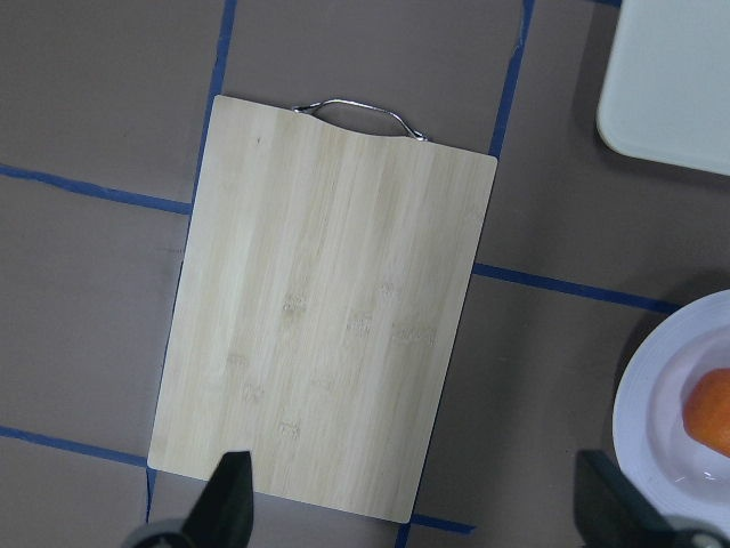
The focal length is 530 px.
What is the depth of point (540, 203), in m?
0.453
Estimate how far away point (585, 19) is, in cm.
43.6
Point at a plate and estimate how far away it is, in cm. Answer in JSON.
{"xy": [680, 474], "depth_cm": 45.8}
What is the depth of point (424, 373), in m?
0.461
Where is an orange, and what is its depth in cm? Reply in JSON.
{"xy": [705, 416], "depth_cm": 44.0}
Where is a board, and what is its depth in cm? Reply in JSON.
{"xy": [333, 240], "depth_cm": 45.0}
